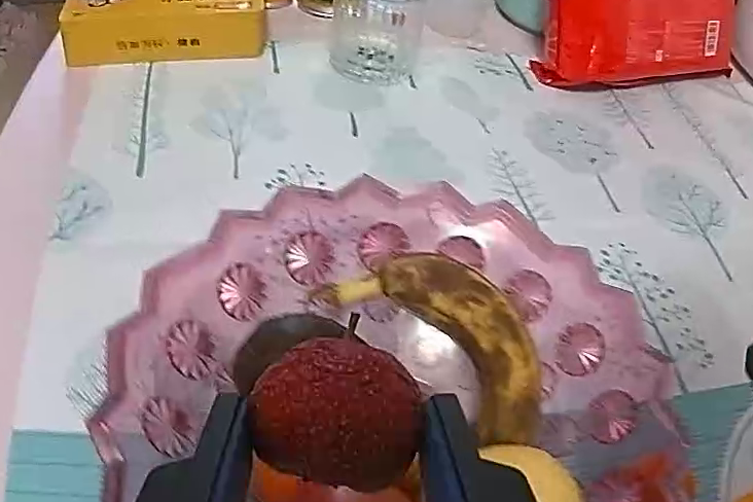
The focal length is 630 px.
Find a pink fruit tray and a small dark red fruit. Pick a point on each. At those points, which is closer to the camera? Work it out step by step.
Pink fruit tray: at (612, 427), depth ~ 29.2 cm
Small dark red fruit: at (337, 413), depth ~ 11.2 cm
Depths: 11.2 < 29.2
Closer: small dark red fruit
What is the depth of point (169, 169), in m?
0.44
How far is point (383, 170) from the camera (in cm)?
46.3
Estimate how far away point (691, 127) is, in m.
0.56
